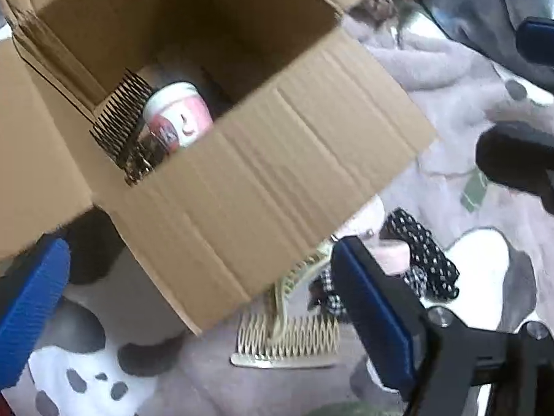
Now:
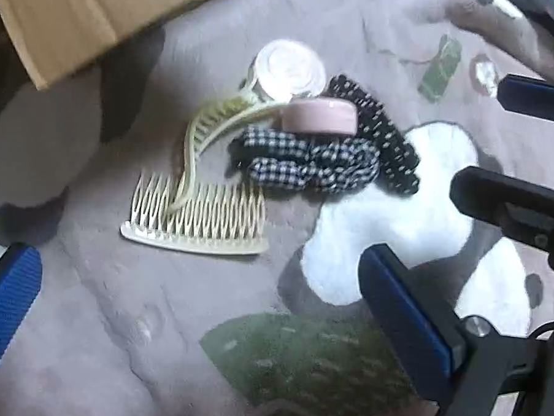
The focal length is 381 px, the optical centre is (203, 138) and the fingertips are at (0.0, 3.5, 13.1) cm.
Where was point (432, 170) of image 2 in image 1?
[470, 275]
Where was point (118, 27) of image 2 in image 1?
[248, 290]
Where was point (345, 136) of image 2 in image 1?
[401, 273]
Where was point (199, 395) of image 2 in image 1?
out of view
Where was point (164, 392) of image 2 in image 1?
out of view
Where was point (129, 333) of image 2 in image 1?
out of view
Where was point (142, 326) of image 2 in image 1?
out of view
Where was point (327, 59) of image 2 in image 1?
[385, 195]
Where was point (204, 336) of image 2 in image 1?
out of view
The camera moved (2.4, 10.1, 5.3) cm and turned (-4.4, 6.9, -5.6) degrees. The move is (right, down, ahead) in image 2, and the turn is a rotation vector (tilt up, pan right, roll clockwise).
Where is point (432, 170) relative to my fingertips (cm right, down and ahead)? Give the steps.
Match in image 1: (470, 275)
Lens distortion: too large to triangulate
Depth by eye ≈ 25.2 cm
Right of the camera ≈ 17.5 cm
Down from the camera ≈ 2.4 cm
Offset = (right, down, depth) − fingertips = (17.5, 2.4, 25.2) − (0.0, 3.5, 13.1) = (17.5, -1.1, 12.1) cm
Between the fingers? no
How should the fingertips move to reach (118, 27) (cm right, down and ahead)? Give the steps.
Match in image 1: (248, 290)
Lens distortion: too large to triangulate
Depth by eye ≈ 12.7 cm
Right of the camera ≈ -3.0 cm
Down from the camera ≈ -3.9 cm
Offset = (right, down, depth) − fingertips = (-3.0, -3.9, 12.7) − (0.0, 3.5, 13.1) = (-3.0, -7.4, -0.4) cm
Between the fingers? no
